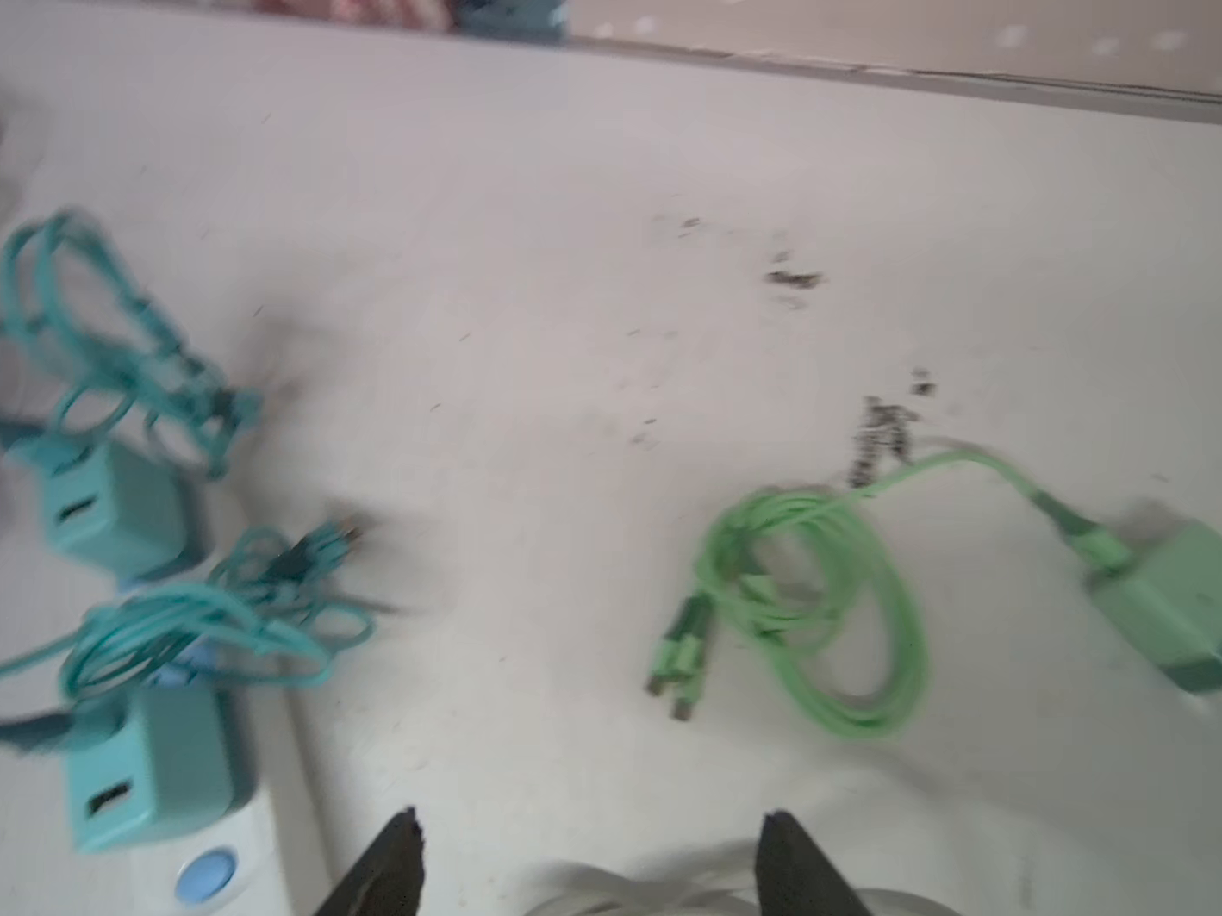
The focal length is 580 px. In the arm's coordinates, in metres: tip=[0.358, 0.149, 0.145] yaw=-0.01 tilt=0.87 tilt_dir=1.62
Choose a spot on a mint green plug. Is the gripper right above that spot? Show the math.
Mint green plug: pixel (1192, 609)
Spot straight below the gripper: (615, 807)
Gap right in the image ≈ 0.202 m
Gap up in the image ≈ 0.062 m
Image right, in the arm's axes = (cos(yaw), sin(yaw)) = (cos(-0.01), sin(-0.01)) = (1.000, -0.010)
Image up, in the arm's axes = (-sin(yaw), cos(yaw)) = (0.010, 1.000)
Move = gap right × image right + gap up × image up = 0.202 × (1.000, -0.010) + 0.062 × (0.010, 1.000) = (0.203, 0.060) m
Goal = tip + move = (0.358, 0.149) + (0.203, 0.060) = (0.561, 0.209) m
Distance to move = √(0.203² + 0.060²) = 0.212 m
Lined up (within 0.02 m)? 0.212 ≥ 0.02, so no
